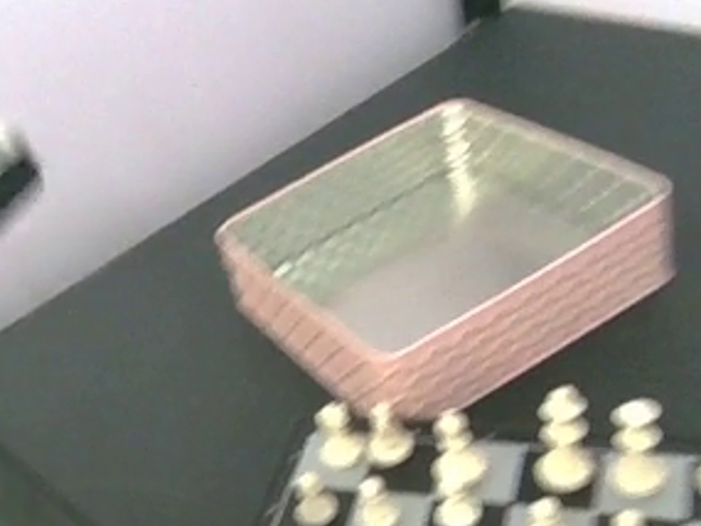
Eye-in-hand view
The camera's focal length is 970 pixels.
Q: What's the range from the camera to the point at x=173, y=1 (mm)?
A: 703 millimetres
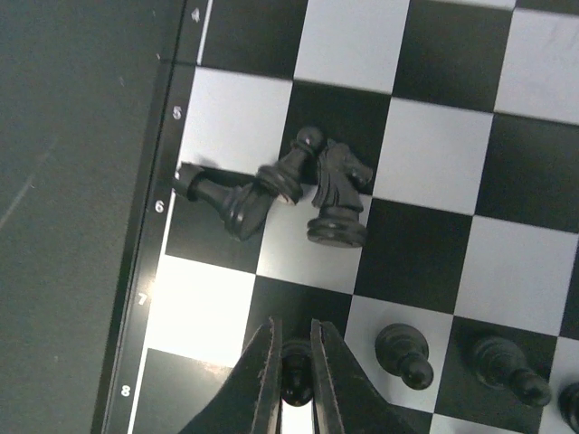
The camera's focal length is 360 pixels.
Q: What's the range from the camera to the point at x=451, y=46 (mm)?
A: 109 millimetres
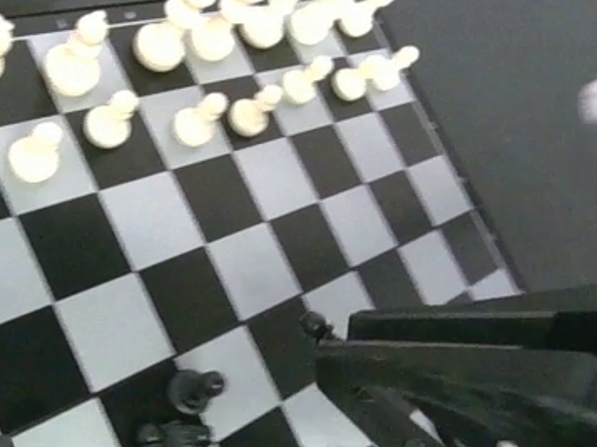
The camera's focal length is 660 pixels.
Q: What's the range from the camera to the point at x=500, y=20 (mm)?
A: 471 millimetres
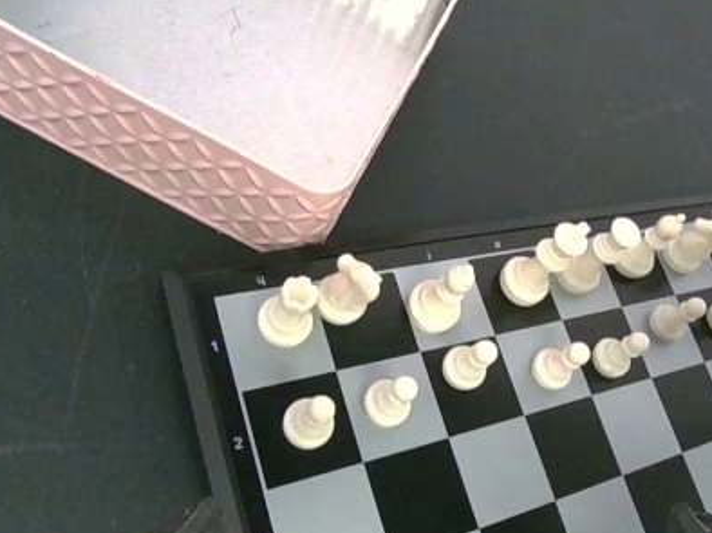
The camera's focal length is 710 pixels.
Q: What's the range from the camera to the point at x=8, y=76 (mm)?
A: 242 millimetres
